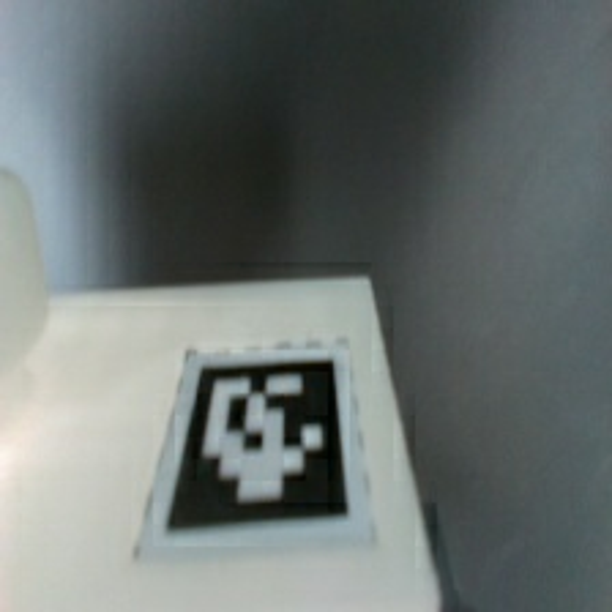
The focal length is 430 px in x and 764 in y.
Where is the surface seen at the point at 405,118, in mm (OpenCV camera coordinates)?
(25, -27, 115)

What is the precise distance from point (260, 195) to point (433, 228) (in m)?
0.05

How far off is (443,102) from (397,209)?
0.065 ft

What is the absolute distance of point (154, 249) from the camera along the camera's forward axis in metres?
0.12

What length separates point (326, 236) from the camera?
4.87 inches

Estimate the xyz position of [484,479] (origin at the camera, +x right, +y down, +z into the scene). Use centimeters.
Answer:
(5.9, 3.4, 14.6)

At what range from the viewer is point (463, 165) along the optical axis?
0.390 ft

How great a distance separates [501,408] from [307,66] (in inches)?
3.40

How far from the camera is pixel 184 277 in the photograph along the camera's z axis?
126 millimetres

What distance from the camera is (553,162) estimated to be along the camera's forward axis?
119mm

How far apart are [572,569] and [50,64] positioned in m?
0.19

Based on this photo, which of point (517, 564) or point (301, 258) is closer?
point (301, 258)

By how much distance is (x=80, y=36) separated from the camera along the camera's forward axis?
108 millimetres

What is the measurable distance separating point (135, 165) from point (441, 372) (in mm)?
97

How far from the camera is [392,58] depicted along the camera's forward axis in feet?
0.37

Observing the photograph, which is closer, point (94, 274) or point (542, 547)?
point (94, 274)

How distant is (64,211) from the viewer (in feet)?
0.40

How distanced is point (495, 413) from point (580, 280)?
33 millimetres

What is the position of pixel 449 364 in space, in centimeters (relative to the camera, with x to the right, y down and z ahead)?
(4.3, 1.1, 13.5)

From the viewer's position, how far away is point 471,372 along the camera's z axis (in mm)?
136

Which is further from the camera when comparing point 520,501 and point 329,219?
point 520,501
